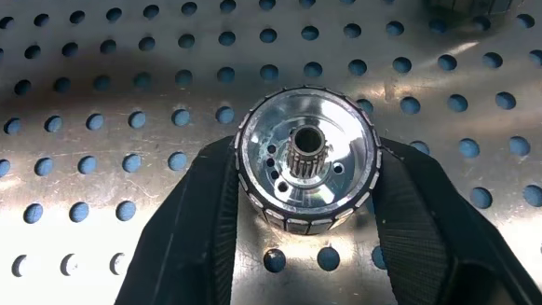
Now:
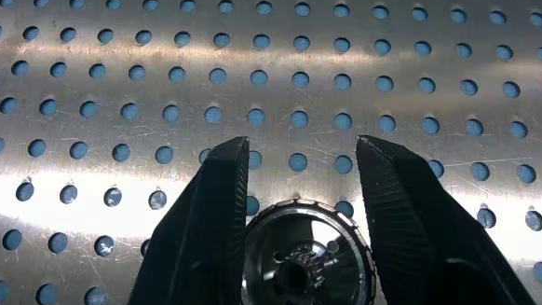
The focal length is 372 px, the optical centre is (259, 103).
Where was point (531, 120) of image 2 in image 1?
out of view
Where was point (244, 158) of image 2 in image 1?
on the gripper
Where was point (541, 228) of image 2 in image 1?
out of view
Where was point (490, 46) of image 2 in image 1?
out of view
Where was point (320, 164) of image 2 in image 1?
hidden
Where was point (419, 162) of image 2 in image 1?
on the gripper
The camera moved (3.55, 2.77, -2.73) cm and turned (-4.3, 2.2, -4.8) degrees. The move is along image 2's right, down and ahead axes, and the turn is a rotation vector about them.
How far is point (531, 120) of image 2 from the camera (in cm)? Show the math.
Same point in image 1: out of view, so can't triangulate
Depth by eye ≈ 15.0 cm
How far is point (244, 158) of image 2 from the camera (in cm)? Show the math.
Same point in image 1: it moves with the camera, so can't triangulate
Depth by eye ≈ 8.9 cm
